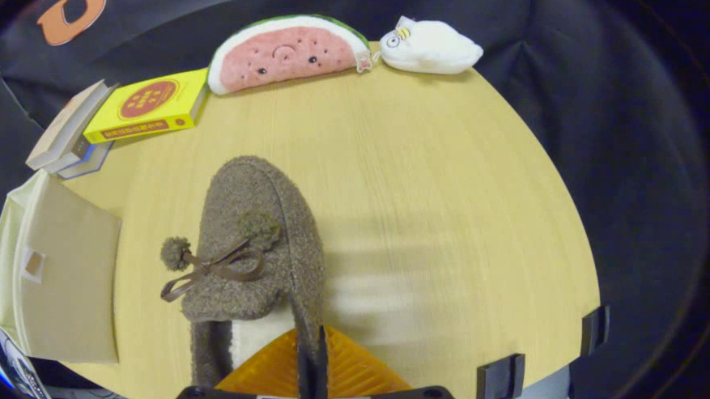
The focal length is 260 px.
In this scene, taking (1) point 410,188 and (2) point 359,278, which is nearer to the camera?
(2) point 359,278

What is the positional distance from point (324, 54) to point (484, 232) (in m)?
0.408

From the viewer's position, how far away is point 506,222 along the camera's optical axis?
30.4 cm

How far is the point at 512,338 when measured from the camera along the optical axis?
21.4 centimetres

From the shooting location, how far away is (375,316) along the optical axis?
0.759ft

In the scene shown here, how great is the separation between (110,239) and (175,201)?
0.429ft

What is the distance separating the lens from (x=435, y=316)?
23.3cm

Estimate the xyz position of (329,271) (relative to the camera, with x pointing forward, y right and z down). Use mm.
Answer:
(256, -24, 84)

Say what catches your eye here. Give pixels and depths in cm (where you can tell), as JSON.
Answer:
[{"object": "beige storage box", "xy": [60, 273]}, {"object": "wooden table", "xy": [445, 201], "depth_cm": 31.6}, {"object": "white plush", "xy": [431, 46], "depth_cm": 37.8}, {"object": "watermelon plush", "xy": [287, 53], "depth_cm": 37.3}, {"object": "fuzzy brown shoe", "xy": [256, 242]}, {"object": "yellow book", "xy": [150, 107], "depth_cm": 35.0}]

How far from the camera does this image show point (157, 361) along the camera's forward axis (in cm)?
17.9

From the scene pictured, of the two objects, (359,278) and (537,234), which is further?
(537,234)

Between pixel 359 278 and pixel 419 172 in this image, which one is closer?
pixel 359 278

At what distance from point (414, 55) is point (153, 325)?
62.6cm

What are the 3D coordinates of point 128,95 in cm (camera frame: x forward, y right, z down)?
(36.0, -48.5, -28.3)

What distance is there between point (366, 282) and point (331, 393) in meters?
0.184

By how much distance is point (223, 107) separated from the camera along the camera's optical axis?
0.416 m

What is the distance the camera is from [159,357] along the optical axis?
18.3cm

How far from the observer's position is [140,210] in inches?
11.34
